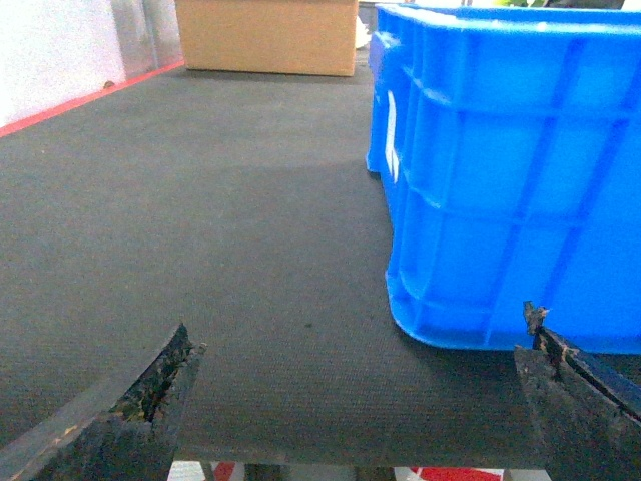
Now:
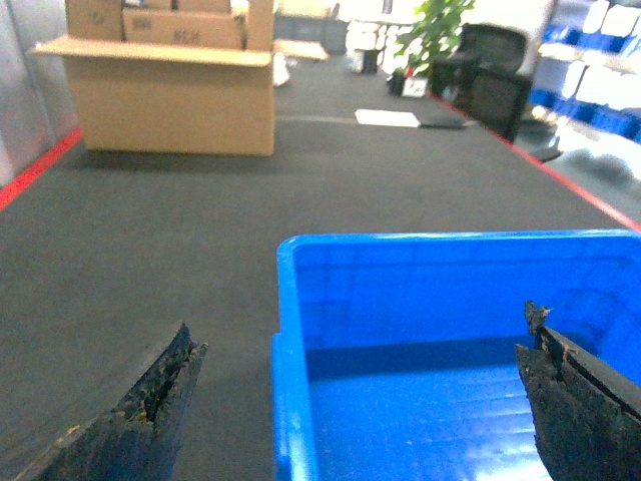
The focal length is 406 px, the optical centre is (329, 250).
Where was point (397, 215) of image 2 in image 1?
hidden
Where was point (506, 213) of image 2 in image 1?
hidden
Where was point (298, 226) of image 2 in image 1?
hidden
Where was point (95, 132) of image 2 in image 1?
[194, 52]
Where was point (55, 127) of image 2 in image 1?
[160, 56]
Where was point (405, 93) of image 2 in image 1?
hidden
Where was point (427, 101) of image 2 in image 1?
hidden
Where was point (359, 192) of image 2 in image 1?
hidden
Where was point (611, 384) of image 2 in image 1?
on the gripper
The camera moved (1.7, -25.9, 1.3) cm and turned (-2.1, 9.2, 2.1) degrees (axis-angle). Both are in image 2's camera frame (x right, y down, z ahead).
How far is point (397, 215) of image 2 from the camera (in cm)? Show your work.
Match in image 1: hidden, so can't triangulate
Estimated depth ≈ 81.9 cm
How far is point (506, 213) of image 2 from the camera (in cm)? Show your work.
Match in image 1: hidden, so can't triangulate
Estimated depth ≈ 87.3 cm
